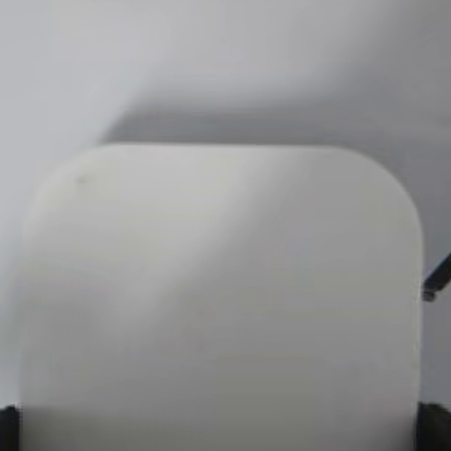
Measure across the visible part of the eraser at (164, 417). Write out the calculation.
Physical span ≈ 6.0 cm
Edge pixels: (21, 417), (415, 417)
Apparent span = 415 - 21 = 394 px
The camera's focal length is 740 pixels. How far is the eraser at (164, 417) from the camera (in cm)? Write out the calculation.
Depth = focal length × physical span / apparent span = 740 × 6.0 / 394 = 11.3 cm
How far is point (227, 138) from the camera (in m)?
0.146
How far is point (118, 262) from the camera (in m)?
0.114
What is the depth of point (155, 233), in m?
0.114
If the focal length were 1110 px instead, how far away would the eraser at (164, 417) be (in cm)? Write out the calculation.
Depth = focal length × physical span / apparent span = 1110 × 6.0 / 394 = 16.9 cm
